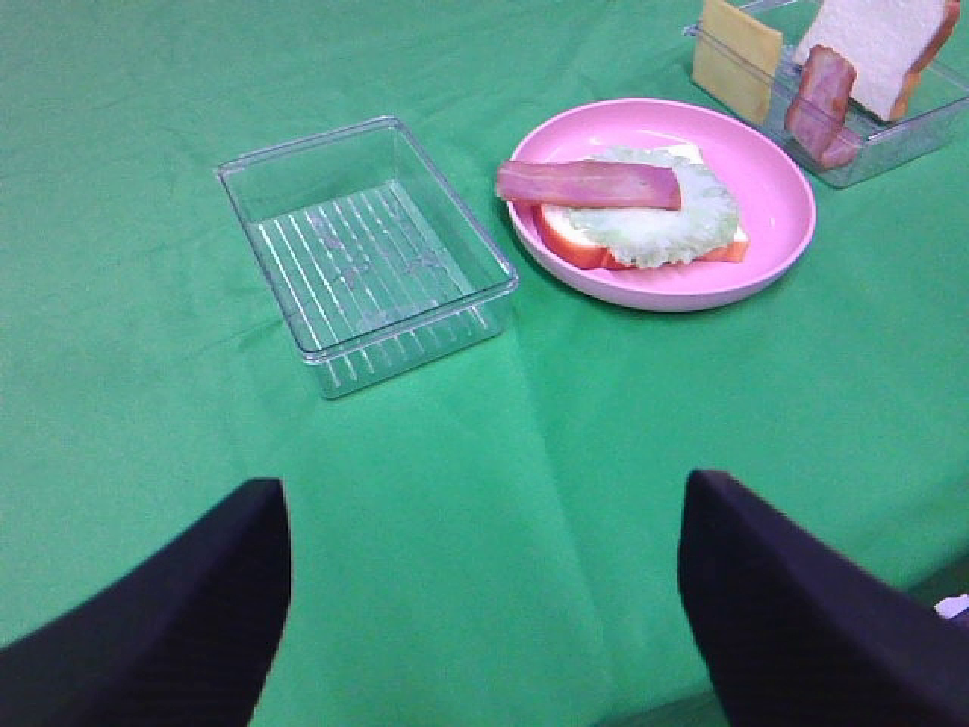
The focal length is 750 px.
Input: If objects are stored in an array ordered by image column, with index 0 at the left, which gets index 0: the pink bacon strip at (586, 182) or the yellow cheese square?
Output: the pink bacon strip
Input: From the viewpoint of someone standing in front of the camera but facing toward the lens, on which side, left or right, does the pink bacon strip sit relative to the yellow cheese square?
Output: right
